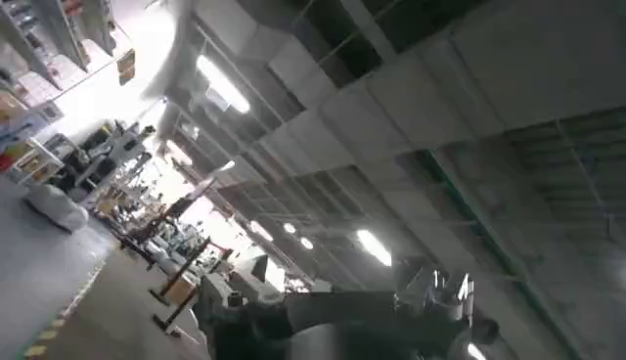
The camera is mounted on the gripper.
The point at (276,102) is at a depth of 6.3 m.
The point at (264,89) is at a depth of 6.2 m.
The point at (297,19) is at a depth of 4.7 m.
